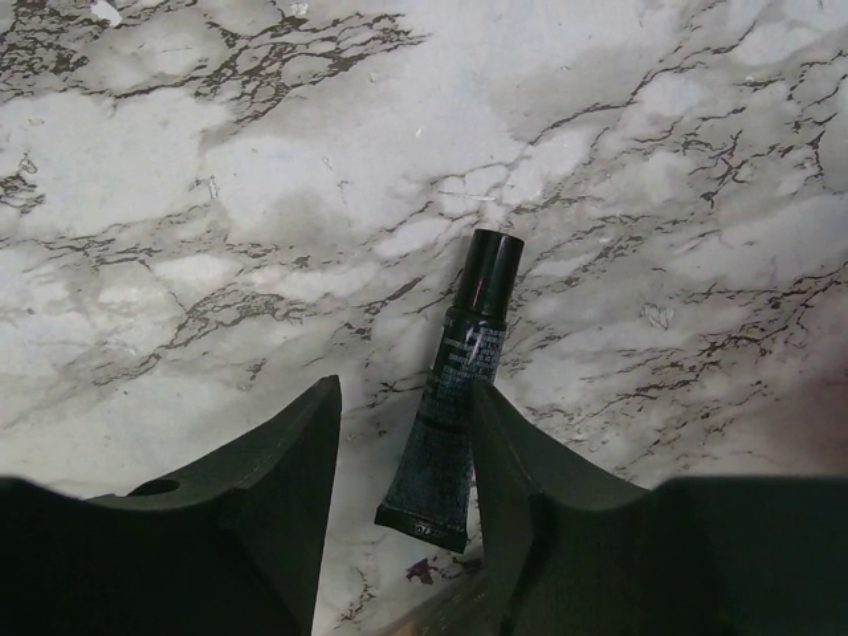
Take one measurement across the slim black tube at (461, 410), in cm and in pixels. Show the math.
Real size ~ 9.4 cm
Endpoints: (417, 537), (521, 241)
Apparent size = sqrt((521 - 417)**2 + (537 - 241)**2) = 314 px
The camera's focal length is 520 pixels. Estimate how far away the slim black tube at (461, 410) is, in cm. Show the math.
Depth = focal length * real size / apparent size = 520 * 9.4 / 314 = 15.6 cm
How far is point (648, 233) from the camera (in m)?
0.170
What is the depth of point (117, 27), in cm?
15.0
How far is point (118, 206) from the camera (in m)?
0.154
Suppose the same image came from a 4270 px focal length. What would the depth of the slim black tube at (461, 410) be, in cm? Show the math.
Depth = focal length * real size / apparent size = 4270 * 9.4 / 314 = 127.8 cm
